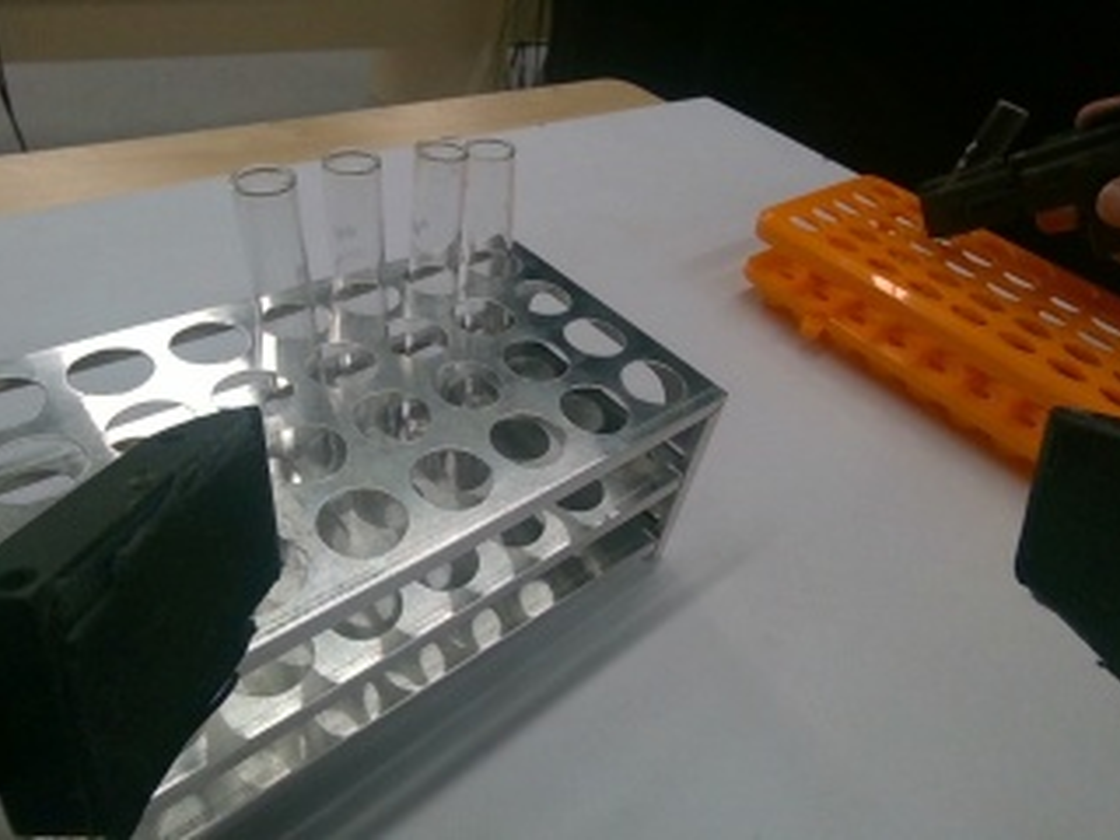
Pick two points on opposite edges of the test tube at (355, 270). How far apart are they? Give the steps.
True size ≈ 5.0 cm
Endpoints: (352, 151), (357, 344)
Apparent size = √((357 − 352)² + (344 − 151)²) = 193 px
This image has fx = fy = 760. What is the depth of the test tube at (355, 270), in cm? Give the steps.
Depth = focal length × true size ÷ apparent size = 760 × 5.0 ÷ 193 = 19.7 cm
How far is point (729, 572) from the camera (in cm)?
26.5
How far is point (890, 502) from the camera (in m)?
0.310
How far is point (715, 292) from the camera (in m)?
0.410
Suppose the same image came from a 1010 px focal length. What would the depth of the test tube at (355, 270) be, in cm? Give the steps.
Depth = focal length × true size ÷ apparent size = 1010 × 5.0 ÷ 193 = 26.2 cm
